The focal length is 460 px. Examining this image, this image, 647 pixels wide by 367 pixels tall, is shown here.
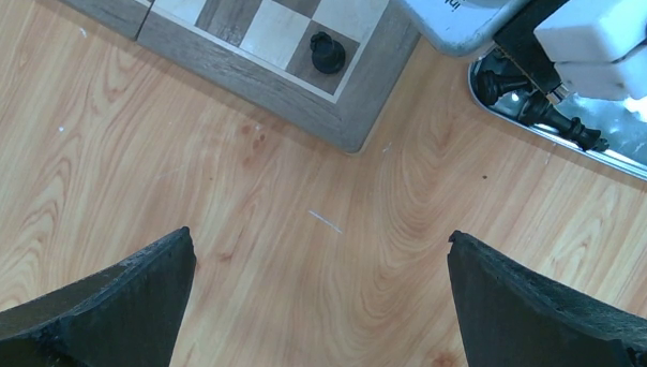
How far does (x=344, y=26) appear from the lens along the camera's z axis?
9.62 inches

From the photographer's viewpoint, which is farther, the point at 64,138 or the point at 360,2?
the point at 64,138

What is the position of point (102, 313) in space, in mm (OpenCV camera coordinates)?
(-41, 24, 86)

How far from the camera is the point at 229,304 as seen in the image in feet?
0.924

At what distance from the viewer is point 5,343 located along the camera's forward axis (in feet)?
0.203

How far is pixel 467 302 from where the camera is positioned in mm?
129

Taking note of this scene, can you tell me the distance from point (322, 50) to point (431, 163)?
0.288ft

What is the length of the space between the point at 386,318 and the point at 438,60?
149mm

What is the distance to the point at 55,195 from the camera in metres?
0.304

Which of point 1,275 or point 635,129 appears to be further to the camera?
point 1,275

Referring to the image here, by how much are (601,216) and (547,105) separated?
6.7 centimetres

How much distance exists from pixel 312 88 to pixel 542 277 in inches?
6.65

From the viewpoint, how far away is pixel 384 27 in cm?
24.1

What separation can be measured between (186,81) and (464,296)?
22.1 cm

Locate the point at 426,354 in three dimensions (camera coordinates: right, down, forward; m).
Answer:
(0.059, 0.097, 0.261)

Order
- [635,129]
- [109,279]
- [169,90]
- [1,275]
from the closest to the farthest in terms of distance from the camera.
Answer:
1. [109,279]
2. [635,129]
3. [169,90]
4. [1,275]

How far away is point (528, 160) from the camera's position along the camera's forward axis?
25.1 centimetres

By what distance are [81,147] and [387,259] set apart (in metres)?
0.208

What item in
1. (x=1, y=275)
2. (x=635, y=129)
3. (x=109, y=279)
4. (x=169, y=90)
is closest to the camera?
(x=109, y=279)

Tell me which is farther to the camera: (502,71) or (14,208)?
(14,208)

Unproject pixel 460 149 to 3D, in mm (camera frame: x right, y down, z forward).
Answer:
(76, -19, 258)

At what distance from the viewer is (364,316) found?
0.876ft

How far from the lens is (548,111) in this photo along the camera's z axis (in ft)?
0.777
